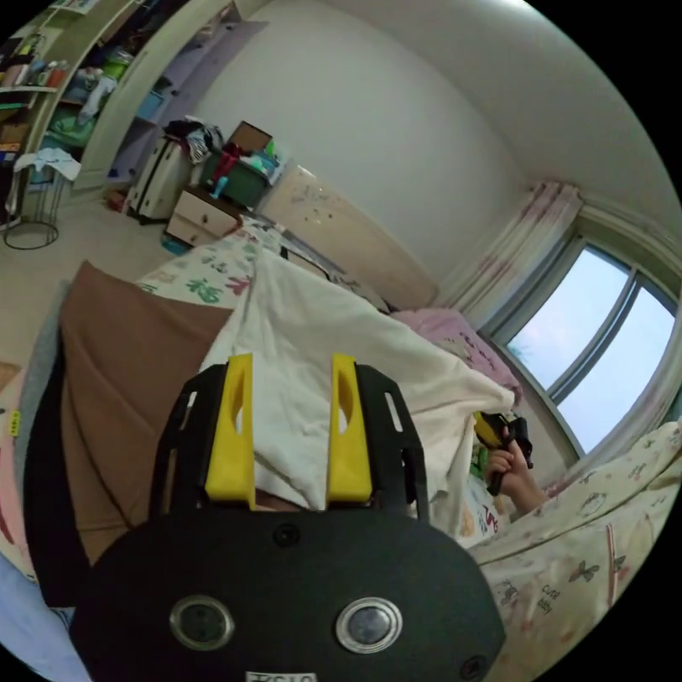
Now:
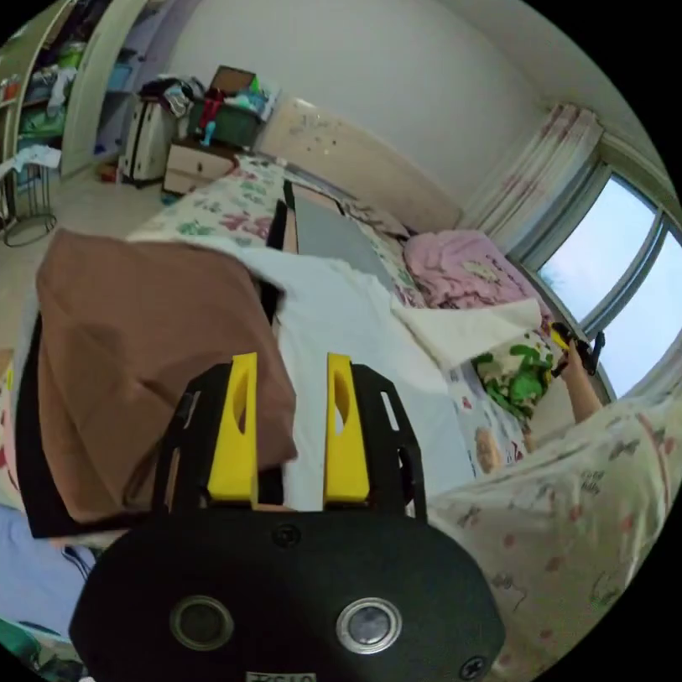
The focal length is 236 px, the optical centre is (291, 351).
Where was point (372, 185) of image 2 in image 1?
[358, 261]
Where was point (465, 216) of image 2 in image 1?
[440, 294]
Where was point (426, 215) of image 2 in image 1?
[405, 291]
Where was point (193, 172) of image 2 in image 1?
[198, 222]
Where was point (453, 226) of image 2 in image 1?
[429, 303]
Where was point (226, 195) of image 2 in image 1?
[231, 255]
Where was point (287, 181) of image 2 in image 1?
[283, 248]
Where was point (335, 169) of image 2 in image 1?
[326, 242]
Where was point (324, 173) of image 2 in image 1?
[316, 244]
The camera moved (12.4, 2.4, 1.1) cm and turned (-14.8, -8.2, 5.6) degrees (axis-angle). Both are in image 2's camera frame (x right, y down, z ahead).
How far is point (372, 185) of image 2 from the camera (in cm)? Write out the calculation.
Same point in image 1: (358, 261)
Lens distortion: too large to triangulate
Estimated depth ≈ 223.5 cm
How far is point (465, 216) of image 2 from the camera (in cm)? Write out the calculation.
Same point in image 1: (440, 294)
Lens distortion: too large to triangulate
Estimated depth ≈ 224.7 cm
